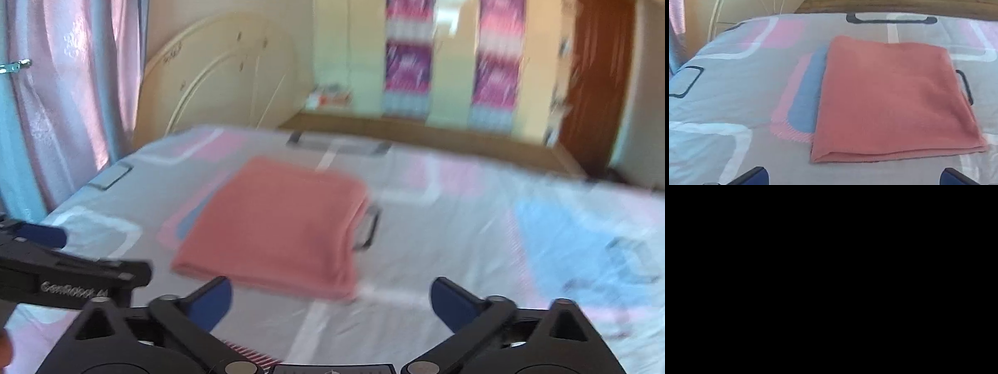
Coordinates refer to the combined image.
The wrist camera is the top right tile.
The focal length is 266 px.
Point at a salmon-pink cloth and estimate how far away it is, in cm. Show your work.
Location: (897, 101)
Edges: (820, 99), (965, 97)
Apparent size = √((965 - 820)² + (99 - 97)²) = 145 px
Physical size ≈ 24.0 cm
Distance from the camera = focal length × physical size / apparent size = 266 × 24.0 / 145 = 44.0 cm
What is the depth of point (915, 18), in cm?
73.8
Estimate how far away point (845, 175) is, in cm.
36.8
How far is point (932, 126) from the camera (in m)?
0.393
